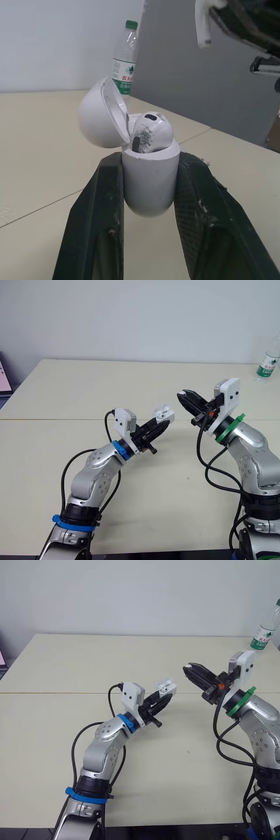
Measured from the camera, the earbud case at (150,185) is 8 centimeters away.
Point (91,129) lies at a distance from point (170,129) of about 3 centimeters.
In this image, the depth of point (91,129) is roughly 7 centimeters.
